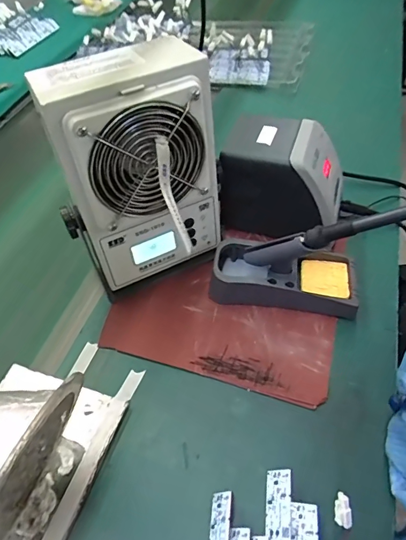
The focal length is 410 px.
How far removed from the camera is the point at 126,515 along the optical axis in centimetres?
35.9

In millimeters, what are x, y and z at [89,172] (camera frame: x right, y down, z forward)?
(-102, -88, 368)

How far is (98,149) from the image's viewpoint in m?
0.353

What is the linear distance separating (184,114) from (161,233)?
139 mm

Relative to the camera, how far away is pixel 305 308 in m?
0.473

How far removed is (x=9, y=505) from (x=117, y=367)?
158 mm

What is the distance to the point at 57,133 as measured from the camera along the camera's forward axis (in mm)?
341

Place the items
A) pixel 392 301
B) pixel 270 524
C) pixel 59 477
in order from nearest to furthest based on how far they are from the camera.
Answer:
1. pixel 270 524
2. pixel 59 477
3. pixel 392 301

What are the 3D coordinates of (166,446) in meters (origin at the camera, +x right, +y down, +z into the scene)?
(-0.035, 0.168, 0.387)

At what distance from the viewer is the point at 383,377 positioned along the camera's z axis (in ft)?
1.382

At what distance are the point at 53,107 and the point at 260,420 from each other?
33.5 cm

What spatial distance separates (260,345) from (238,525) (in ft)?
0.580

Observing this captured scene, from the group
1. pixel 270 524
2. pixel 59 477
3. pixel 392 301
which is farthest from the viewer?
pixel 392 301

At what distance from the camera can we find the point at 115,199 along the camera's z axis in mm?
395

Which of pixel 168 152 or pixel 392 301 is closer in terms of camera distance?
pixel 168 152

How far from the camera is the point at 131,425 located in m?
0.398

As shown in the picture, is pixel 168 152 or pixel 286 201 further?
pixel 286 201

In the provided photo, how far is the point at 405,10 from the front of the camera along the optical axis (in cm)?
132.9

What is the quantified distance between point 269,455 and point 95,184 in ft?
0.975

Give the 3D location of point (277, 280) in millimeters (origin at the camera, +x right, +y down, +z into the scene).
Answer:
(84, 12, 460)

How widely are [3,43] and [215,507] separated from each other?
3.953 ft

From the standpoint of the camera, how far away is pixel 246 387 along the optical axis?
0.421 meters

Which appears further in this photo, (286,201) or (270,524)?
(286,201)
